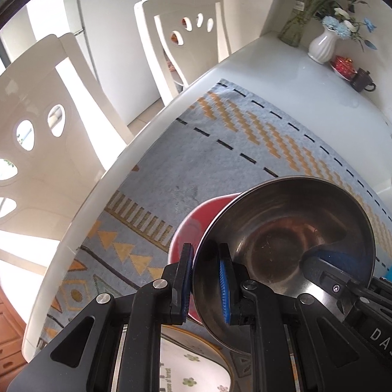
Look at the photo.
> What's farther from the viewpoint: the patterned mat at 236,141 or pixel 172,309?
patterned mat at 236,141
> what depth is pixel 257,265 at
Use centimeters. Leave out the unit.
13.1
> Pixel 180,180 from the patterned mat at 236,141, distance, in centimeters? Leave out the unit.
10.7
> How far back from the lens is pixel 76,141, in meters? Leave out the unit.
0.274
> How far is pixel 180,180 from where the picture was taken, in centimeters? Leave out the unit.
23.9
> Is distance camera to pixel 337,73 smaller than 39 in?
yes
